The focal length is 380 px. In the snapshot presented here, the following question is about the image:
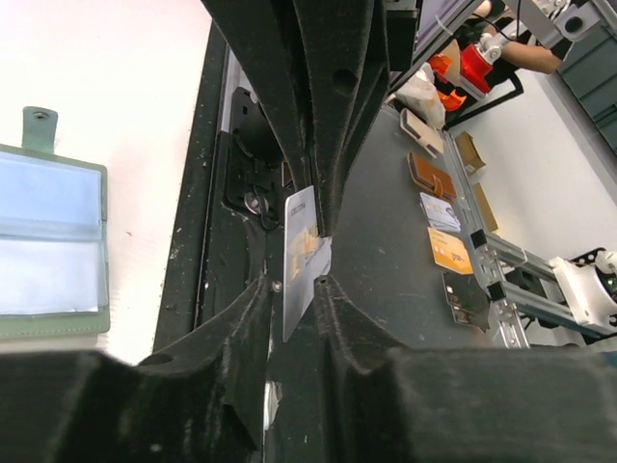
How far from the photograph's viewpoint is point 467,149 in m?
2.728

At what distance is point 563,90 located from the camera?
2.306m

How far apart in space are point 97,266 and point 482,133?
2909 millimetres

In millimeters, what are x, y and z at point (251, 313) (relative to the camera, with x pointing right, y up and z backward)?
(-16, -20, -101)

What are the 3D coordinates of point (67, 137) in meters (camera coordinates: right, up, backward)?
(-0.216, 0.088, -0.333)

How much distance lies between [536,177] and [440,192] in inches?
77.91

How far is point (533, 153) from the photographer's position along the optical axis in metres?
2.352

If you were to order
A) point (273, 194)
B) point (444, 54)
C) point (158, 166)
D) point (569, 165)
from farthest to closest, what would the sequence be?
point (569, 165)
point (444, 54)
point (273, 194)
point (158, 166)

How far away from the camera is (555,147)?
225.1 cm

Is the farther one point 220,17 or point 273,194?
point 273,194

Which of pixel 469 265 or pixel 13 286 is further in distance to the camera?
pixel 469 265

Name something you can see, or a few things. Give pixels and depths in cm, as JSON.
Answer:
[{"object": "silvery card", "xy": [307, 242], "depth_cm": 15.7}, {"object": "holder", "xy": [48, 246], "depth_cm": 27.4}]

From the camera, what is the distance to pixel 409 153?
72.2 cm

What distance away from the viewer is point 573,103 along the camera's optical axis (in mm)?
2237

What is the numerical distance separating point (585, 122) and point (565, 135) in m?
0.115

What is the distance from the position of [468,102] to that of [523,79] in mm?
1562

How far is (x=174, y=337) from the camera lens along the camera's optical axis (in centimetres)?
30.8

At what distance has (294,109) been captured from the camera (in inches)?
5.16
